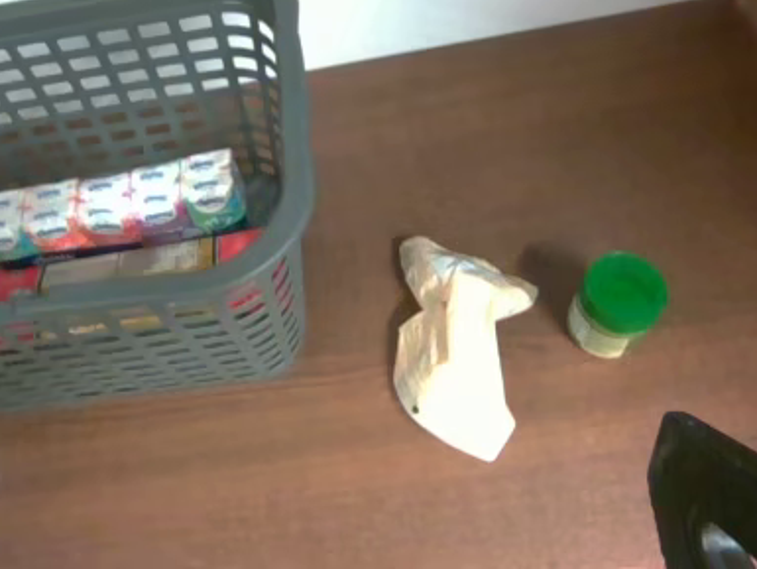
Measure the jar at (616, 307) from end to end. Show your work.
Physical size ≈ 9.4 cm
Endpoints: (594, 353), (641, 257)
Size in the image = √((641 - 594)² + (353 - 257)²) = 107 px
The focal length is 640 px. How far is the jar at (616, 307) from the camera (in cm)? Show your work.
Distance from the camera = focal length × physical size / size in the image = 640 × 9.4 / 107 = 56.2 cm
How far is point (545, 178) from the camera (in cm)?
69.6
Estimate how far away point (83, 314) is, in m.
0.366
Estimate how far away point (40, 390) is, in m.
0.533
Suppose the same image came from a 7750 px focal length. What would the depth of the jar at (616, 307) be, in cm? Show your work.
Distance from the camera = focal length × physical size / size in the image = 7750 × 9.4 / 107 = 680.8 cm
